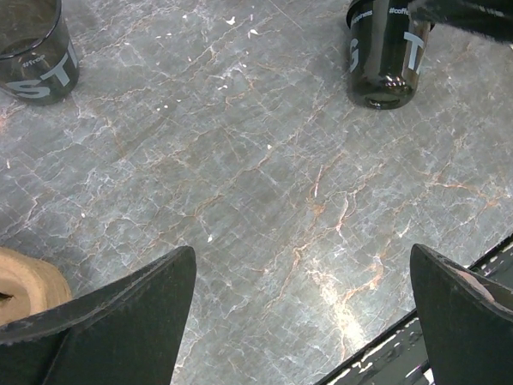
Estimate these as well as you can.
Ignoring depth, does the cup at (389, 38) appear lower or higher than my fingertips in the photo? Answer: higher
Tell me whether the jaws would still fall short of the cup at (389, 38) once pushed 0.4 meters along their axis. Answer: nope
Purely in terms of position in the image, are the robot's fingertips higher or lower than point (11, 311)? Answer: higher
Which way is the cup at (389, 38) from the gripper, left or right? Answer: right
